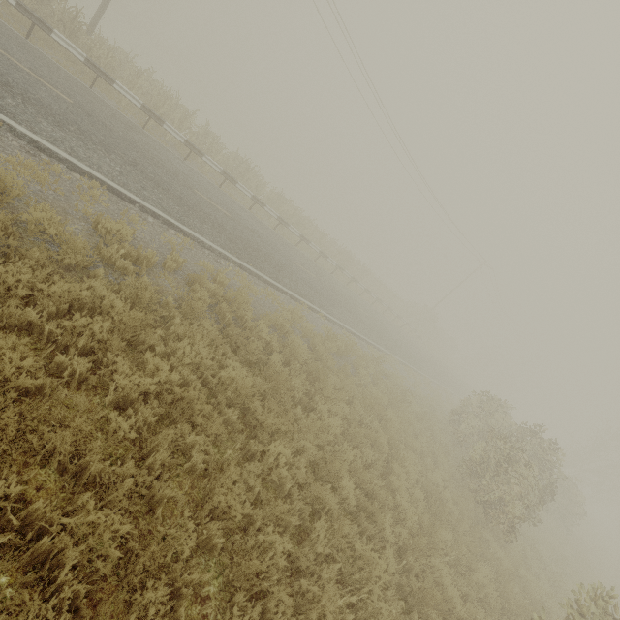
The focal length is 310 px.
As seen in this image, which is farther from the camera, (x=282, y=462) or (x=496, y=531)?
(x=496, y=531)

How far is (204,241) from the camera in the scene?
9594 mm

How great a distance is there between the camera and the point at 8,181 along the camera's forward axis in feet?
15.5

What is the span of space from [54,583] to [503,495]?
39.4 ft

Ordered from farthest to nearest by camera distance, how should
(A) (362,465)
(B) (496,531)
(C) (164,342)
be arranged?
(B) (496,531), (A) (362,465), (C) (164,342)

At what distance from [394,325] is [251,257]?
19.2 metres

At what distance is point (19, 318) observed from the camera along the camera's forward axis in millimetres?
3871

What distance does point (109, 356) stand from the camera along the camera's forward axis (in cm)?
423

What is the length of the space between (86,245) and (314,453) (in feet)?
18.9

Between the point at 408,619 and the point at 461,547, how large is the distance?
2.82m

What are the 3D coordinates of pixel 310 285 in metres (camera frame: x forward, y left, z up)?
(15.14, -0.02, 1.21)

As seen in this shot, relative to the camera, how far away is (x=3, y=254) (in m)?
4.52

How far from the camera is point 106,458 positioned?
12.1ft

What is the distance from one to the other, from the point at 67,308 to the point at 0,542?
2955mm

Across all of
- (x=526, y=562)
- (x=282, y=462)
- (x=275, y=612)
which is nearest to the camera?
(x=275, y=612)

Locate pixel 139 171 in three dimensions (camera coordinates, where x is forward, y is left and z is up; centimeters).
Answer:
(934, 515, 416)

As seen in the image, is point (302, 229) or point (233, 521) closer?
point (233, 521)

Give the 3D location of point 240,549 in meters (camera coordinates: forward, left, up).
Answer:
(4.08, 0.91, -3.15)

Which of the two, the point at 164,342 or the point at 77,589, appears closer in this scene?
the point at 77,589

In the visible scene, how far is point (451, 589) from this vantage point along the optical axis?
19.7 feet
